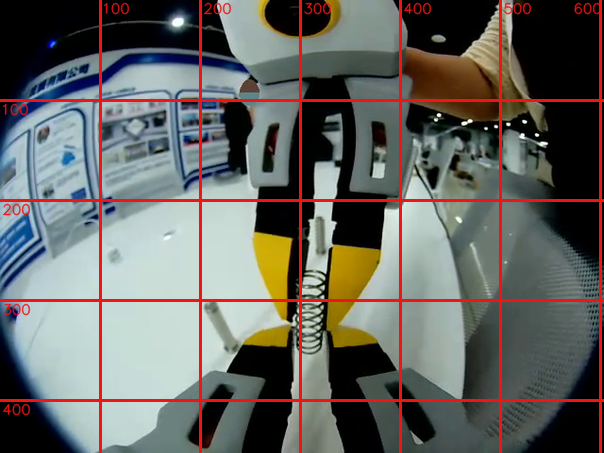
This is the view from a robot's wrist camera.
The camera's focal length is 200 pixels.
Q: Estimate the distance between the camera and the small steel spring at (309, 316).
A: Approx. 97 mm.
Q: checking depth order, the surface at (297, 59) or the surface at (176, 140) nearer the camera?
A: The surface at (297, 59).
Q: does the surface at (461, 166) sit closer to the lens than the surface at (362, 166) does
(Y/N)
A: N.
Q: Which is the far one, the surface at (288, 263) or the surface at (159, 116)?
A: The surface at (159, 116).
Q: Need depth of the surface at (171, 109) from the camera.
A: Approx. 1537 mm.
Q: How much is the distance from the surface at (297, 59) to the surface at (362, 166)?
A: Approx. 58 mm.
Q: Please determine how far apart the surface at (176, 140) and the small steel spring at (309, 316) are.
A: Approx. 2414 mm.
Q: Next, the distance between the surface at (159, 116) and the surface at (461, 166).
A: Approx. 5346 mm.
